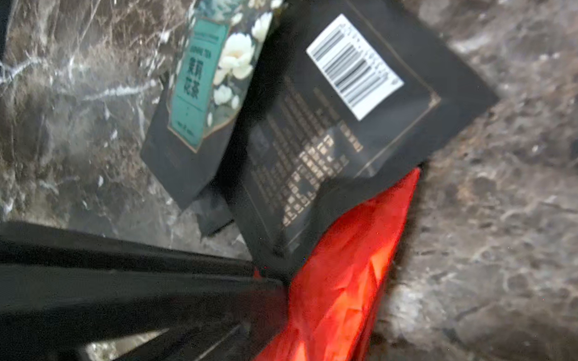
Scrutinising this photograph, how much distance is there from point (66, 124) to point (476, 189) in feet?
0.977

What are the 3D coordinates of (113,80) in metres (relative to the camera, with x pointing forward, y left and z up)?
(0.228, 0.116, 0.061)

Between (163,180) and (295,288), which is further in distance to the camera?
(163,180)

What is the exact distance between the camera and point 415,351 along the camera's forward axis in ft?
0.270

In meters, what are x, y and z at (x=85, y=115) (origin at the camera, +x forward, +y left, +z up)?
(0.249, 0.147, 0.043)

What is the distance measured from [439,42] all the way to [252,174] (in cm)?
7.4

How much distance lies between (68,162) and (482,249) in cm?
28.5

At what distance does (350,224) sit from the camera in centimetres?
9.7

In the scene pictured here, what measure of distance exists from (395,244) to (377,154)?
25 millimetres

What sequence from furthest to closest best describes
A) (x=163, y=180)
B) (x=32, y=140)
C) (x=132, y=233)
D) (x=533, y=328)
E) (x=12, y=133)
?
(x=12, y=133) → (x=32, y=140) → (x=132, y=233) → (x=163, y=180) → (x=533, y=328)

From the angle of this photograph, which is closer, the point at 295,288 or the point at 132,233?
the point at 295,288

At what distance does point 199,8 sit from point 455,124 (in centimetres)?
11.2

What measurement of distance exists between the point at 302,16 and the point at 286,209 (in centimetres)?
6.4

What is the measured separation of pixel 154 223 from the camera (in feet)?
0.572

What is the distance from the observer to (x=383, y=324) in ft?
0.293

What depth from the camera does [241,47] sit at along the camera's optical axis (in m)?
0.120

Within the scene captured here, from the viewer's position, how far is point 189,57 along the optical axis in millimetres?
140

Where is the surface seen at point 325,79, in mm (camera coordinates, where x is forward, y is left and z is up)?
(105, -13, 31)

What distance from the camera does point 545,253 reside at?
6.8 cm

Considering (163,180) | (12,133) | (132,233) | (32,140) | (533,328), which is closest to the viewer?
(533,328)

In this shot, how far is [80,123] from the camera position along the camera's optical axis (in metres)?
0.252

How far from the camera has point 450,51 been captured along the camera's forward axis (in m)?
0.089

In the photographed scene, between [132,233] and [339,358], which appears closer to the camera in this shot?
[339,358]
